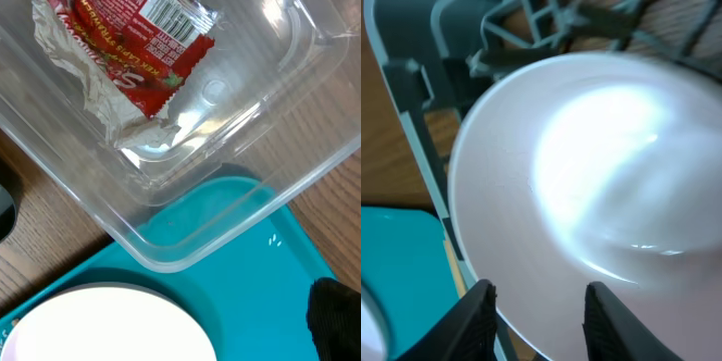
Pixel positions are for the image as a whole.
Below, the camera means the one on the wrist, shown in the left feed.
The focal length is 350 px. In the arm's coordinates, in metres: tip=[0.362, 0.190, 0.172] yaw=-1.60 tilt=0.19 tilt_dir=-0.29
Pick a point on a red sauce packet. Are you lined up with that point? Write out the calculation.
Red sauce packet: at (131, 35)
Where the gripper would land: (129, 147)
Error right in the picture ≈ -0.001 m
Error up in the picture ≈ 0.074 m
Picture right, in the arm's axes = (cos(yaw), sin(yaw)) = (cos(-1.60), sin(-1.60)) = (-0.029, -1.000)
Picture up, in the arm's axes = (-sin(yaw), cos(yaw)) = (1.000, -0.029)
Move = error right × picture right + error up × picture up = -0.001 × (-0.029, -1.000) + 0.074 × (1.000, -0.029) = (0.074, -0.001) m
New position = tip + move = (0.362, 0.190) + (0.074, -0.001) = (0.436, 0.189) m
Distance to move = √(0.074² + (-0.001)²) = 0.074 m
Lined up (within 0.02 m)? 0.074 ≥ 0.02, so no
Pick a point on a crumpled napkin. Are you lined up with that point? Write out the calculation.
Crumpled napkin: at (77, 73)
Where the gripper would land: (129, 147)
Error right in the picture ≈ -0.034 m
Error up in the picture ≈ 0.054 m
Picture right, in the arm's axes = (cos(yaw), sin(yaw)) = (cos(-1.60), sin(-1.60)) = (-0.029, -1.000)
Picture up, in the arm's axes = (-sin(yaw), cos(yaw)) = (1.000, -0.029)
Move = error right × picture right + error up × picture up = -0.034 × (-0.029, -1.000) + 0.054 × (1.000, -0.029) = (0.055, 0.032) m
New position = tip + move = (0.362, 0.190) + (0.055, 0.032) = (0.417, 0.222) m
Distance to move = √(0.055² + 0.032²) = 0.064 m
Lined up (within 0.02 m)? 0.064 ≥ 0.02, so no
